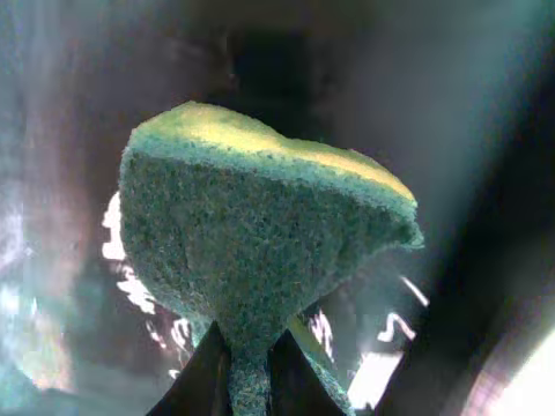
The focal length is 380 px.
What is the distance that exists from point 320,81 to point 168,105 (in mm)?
53

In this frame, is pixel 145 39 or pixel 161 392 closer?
pixel 145 39

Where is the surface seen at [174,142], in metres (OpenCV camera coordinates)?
(-0.022, -0.014, 0.077)

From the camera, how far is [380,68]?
12.9cm

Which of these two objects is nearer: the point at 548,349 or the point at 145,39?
the point at 145,39

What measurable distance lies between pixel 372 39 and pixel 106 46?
3.47 inches

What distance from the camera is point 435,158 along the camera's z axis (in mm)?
140

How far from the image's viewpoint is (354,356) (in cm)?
16.7

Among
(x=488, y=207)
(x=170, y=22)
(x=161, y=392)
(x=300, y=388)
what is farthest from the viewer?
(x=161, y=392)

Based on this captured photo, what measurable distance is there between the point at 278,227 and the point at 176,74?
0.08 m

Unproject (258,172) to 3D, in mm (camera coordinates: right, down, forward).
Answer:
(-4, -7, 75)

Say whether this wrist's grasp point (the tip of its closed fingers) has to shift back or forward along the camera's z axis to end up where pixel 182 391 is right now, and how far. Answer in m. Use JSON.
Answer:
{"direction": "back", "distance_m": 0.035}

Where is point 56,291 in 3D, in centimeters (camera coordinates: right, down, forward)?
(-9.3, 3.5, 15.0)

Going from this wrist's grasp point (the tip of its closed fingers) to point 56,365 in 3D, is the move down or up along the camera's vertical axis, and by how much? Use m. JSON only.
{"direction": "down", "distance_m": 0.038}

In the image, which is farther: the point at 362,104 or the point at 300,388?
the point at 362,104

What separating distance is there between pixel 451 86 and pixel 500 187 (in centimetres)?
4.3

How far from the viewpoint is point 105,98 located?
0.13m

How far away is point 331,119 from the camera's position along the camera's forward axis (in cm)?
13.3

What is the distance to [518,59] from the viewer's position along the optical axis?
130 mm

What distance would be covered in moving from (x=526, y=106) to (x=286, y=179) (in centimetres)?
10.7

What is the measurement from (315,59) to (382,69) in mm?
23

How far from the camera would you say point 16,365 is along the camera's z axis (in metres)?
0.16

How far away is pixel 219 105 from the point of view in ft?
0.42

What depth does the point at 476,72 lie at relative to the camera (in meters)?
0.13

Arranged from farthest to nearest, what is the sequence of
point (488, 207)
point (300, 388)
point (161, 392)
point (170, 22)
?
point (161, 392)
point (488, 207)
point (170, 22)
point (300, 388)

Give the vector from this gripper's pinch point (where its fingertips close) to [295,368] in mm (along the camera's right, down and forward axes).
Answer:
(12, -4, -26)

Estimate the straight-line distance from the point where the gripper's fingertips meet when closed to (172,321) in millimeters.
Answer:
73
